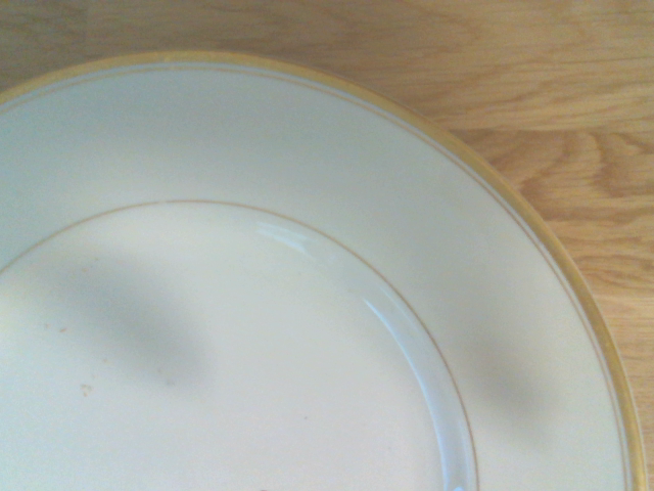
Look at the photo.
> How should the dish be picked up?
Gently, by its rim
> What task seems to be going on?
Possibly clearing away used dishes
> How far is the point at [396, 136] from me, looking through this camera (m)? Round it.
0.17
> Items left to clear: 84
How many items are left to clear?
84 items
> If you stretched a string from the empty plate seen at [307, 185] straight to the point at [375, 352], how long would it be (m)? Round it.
0.05
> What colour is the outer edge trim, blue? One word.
Gold
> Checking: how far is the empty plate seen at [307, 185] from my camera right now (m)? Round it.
0.18
